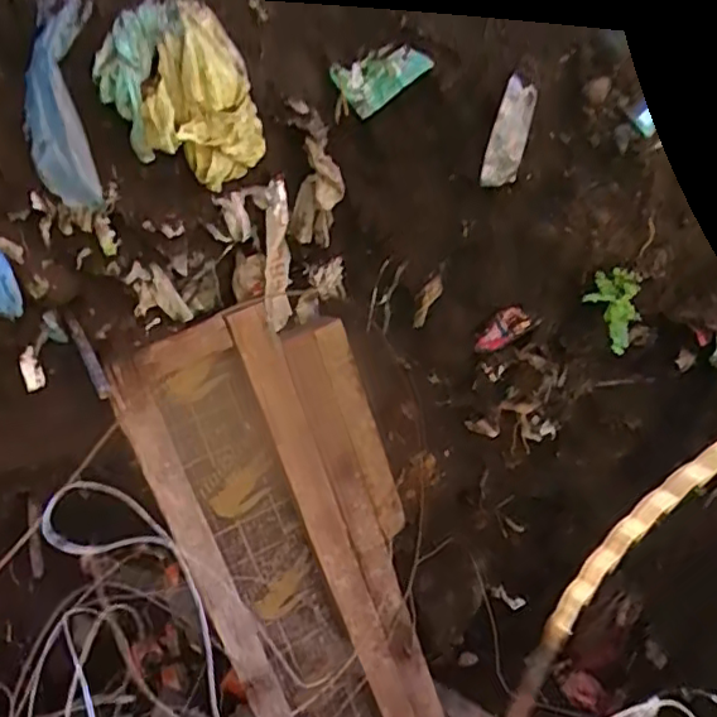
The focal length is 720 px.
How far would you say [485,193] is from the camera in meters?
0.840

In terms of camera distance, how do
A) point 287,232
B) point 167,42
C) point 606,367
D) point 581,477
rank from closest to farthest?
point 167,42 → point 287,232 → point 606,367 → point 581,477

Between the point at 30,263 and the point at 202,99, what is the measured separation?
0.846 ft

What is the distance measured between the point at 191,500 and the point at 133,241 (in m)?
0.326

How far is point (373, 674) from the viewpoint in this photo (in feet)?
3.355

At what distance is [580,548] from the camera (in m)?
1.229

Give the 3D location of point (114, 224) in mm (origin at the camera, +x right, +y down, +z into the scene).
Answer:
(-260, -143, 765)

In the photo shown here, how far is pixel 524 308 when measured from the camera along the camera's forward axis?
88.5 centimetres

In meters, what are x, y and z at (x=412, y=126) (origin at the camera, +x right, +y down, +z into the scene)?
(0.061, -0.265, 0.823)

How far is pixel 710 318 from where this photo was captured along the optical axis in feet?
2.708

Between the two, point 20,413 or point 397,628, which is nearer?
point 20,413

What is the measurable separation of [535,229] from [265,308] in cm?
32.6

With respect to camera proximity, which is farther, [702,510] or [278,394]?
[702,510]

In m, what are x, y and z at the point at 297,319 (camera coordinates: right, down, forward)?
(-0.084, -0.053, 0.982)

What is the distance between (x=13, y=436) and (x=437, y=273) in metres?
0.557

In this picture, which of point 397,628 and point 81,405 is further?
point 397,628

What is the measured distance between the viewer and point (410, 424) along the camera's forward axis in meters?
1.032

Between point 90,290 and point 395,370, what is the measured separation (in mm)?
408

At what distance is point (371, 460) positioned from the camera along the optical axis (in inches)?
38.80

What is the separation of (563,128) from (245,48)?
36.7cm

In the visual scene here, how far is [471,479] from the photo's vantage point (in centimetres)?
108.9

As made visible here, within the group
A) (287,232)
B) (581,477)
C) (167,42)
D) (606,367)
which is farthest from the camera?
(581,477)

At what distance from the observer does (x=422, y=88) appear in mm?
799
